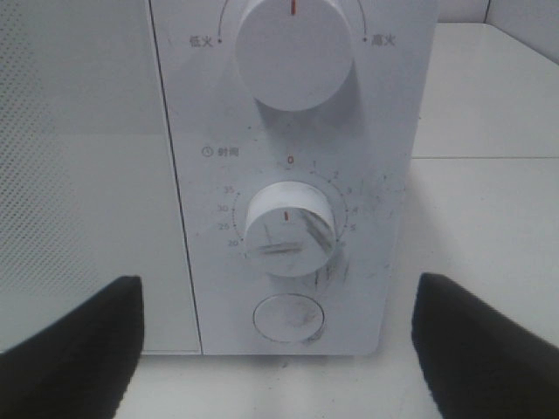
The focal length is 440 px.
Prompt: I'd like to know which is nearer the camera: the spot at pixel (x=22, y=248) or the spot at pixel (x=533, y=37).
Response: spot at pixel (x=22, y=248)

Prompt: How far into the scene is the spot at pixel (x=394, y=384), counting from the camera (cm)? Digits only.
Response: 23.9

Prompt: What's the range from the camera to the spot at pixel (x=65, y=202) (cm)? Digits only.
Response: 18.4

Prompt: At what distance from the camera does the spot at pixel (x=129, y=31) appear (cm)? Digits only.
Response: 14.6

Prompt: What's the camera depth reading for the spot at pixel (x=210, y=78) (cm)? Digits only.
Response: 15.3

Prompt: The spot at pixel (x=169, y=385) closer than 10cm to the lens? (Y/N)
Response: N

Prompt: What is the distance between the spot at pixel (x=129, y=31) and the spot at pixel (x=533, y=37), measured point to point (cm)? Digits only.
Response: 83.9

